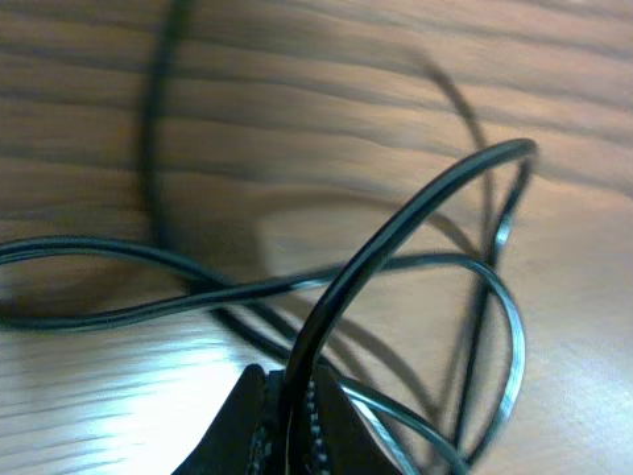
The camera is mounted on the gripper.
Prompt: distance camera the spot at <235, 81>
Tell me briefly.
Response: It's roughly 0.114 m from the lens.

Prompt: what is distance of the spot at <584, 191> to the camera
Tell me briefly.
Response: 0.166 m from the camera.

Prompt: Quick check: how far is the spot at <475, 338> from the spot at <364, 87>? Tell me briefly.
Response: Best guess: 0.094 m.

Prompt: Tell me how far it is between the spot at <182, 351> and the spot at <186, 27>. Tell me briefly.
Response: About 0.086 m, straight-line.

